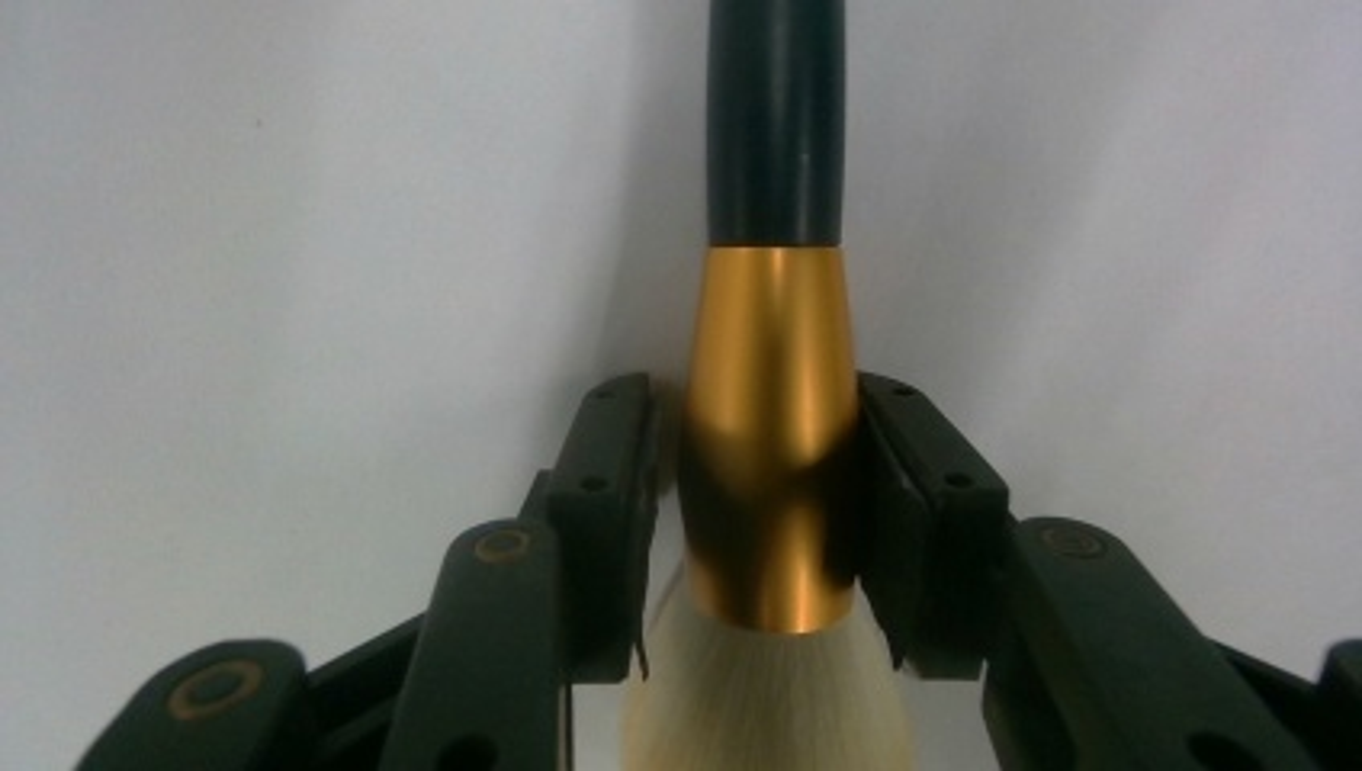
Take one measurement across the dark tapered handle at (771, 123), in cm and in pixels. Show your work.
Real size ≈ 1.4 cm
Edge pixels: (708, 123), (843, 123)
Size in pixels = 843 − 708 = 135 px
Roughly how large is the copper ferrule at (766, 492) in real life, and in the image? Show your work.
Real size ≈ 4.1 cm
Edge pixels: (764, 628), (771, 249)
Size in pixels = √((771 − 764)² + (628 − 249)²) = 379 px
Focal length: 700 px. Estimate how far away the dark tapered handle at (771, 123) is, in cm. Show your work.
Depth = focal length × real size ÷ size in pixels = 700 × 1.4 ÷ 135 = 7.3 cm
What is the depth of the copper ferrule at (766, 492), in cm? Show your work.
Depth = focal length × real size ÷ size in pixels = 700 × 4.1 ÷ 379 = 7.6 cm
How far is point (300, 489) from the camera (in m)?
0.108
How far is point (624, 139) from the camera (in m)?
0.097
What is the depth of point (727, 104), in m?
0.073
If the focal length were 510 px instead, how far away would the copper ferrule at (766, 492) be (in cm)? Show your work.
Depth = focal length × real size ÷ size in pixels = 510 × 4.1 ÷ 379 = 5.5 cm
